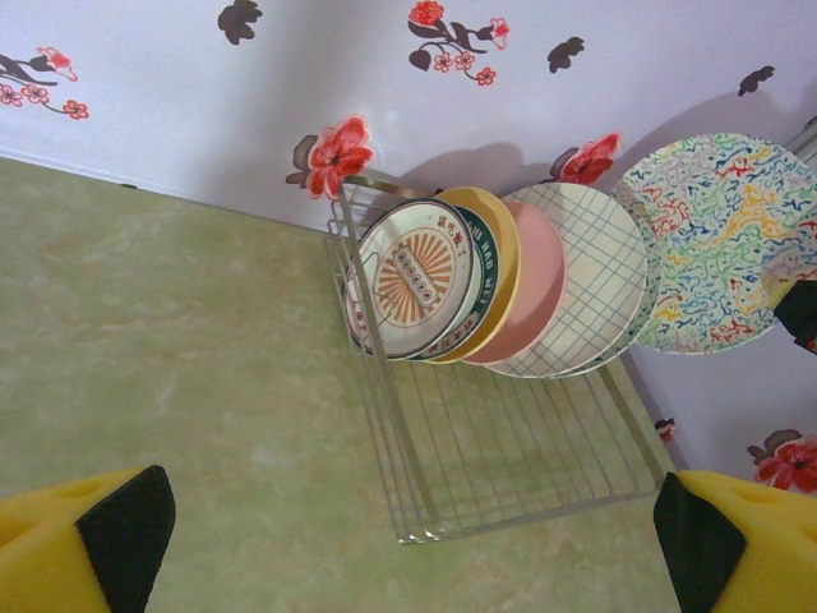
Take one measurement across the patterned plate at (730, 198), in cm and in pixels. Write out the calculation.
Real span ≈ 23.3 cm
Edge pixels: (706, 136), (740, 343)
Apparent span = √((740 − 706)² + (343 − 136)²) = 210 px
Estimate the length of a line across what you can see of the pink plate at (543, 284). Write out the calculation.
Real span ≈ 16.8 cm
Edge pixels: (505, 359), (544, 213)
Apparent span = √((544 − 505)² + (359 − 213)²) = 151 px
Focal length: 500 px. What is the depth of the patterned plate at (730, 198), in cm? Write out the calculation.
Distance from the camera = focal length × real span / apparent span = 500 × 23.3 / 210 = 55.5 cm
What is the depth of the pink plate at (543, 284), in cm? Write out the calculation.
Distance from the camera = focal length × real span / apparent span = 500 × 16.8 / 151 = 55.6 cm
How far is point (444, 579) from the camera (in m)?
0.464
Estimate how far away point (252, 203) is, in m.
0.606
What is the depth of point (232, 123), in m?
0.520
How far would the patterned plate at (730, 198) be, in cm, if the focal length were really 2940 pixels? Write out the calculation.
Distance from the camera = focal length × real span / apparent span = 2940 × 23.3 / 210 = 326.2 cm
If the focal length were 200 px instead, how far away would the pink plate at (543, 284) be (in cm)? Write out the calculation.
Distance from the camera = focal length × real span / apparent span = 200 × 16.8 / 151 = 22.3 cm
